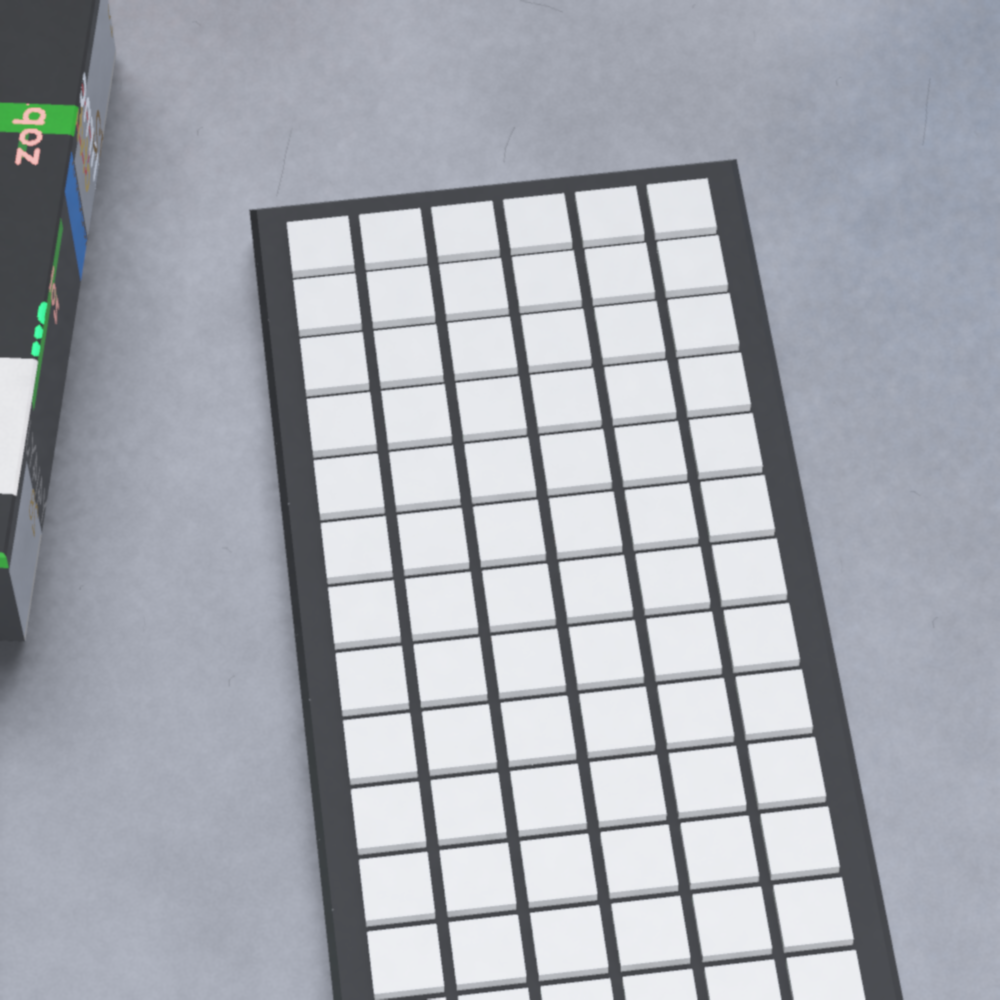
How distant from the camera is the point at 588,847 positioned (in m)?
0.90

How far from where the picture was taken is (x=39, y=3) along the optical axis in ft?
3.32

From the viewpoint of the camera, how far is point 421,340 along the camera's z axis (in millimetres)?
977

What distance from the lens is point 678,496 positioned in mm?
949

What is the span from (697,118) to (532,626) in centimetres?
17.7

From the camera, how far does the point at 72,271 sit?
0.99 metres

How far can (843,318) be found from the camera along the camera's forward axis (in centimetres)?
100.0

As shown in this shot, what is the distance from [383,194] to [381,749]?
18.2 cm

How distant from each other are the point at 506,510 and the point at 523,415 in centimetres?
2.9

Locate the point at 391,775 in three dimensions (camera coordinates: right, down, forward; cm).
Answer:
(-2.6, 6.5, 90.7)

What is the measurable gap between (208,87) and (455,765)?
9.24 inches

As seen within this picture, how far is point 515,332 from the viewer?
0.98m

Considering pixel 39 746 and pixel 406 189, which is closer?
pixel 39 746

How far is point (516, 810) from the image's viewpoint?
35.46 inches

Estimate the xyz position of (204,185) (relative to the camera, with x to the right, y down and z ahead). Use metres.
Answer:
(-0.079, -0.085, 1.028)

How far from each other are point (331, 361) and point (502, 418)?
4.7 centimetres

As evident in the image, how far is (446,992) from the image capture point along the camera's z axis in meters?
0.88

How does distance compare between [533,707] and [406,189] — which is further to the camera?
[406,189]

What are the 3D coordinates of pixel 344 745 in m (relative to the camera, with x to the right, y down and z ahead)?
(-0.037, 0.059, 0.915)

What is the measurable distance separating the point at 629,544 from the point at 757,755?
0.07 meters
